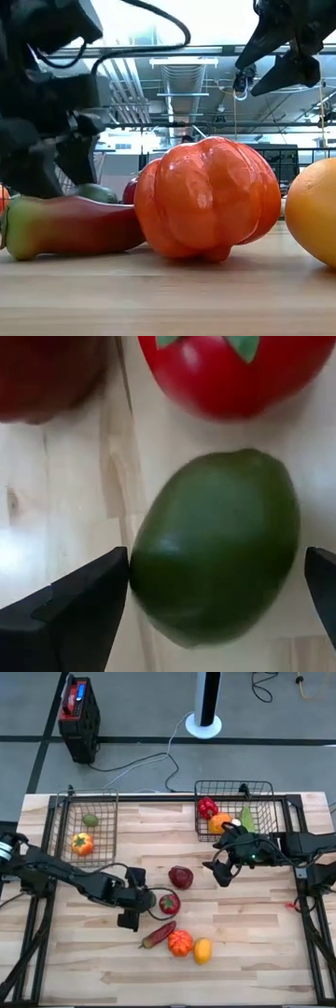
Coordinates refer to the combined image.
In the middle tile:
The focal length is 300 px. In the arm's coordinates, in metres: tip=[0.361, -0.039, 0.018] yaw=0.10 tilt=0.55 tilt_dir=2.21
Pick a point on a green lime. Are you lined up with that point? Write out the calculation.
Green lime: at (217, 546)
Where the gripper would land: (218, 559)
Error right in the image: about 0.004 m
Error up in the image: about 0.005 m
Image right, in the arm's axes = (cos(yaw), sin(yaw)) = (cos(0.10), sin(0.10)) = (0.995, 0.100)
Image up, in the arm's axes = (-sin(yaw), cos(yaw)) = (-0.100, 0.995)
Move = error right * image right + error up * image up = 0.004 * (0.995, 0.100) + 0.005 * (-0.100, 0.995) = (0.003, 0.005) m
Goal = tip + move = (0.361, -0.039) + (0.003, 0.005) = (0.364, -0.034) m
Distance to move = sqrt(0.003^2 + 0.005^2) = 0.006 m
Lined up (within 0.02 m)? 0.006 < 0.02, so yes
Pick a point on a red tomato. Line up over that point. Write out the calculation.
Red tomato: at (237, 373)
Where the gripper would land: (218, 559)
Error right in the image: about 0.011 m
Error up in the image: about 0.054 m
Image right, in the arm's axes = (cos(yaw), sin(yaw)) = (cos(0.10), sin(0.10)) = (0.995, 0.100)
Image up, in the arm's axes = (-sin(yaw), cos(yaw)) = (-0.100, 0.995)
Move = error right * image right + error up * image up = 0.011 * (0.995, 0.100) + 0.054 * (-0.100, 0.995) = (0.006, 0.055) m
Goal = tip + move = (0.361, -0.039) + (0.006, 0.055) = (0.367, 0.016) m
Distance to move = sqrt(0.006^2 + 0.055^2) = 0.055 m
Lined up already (within 0.02 m)? 0.055 >= 0.02, so no
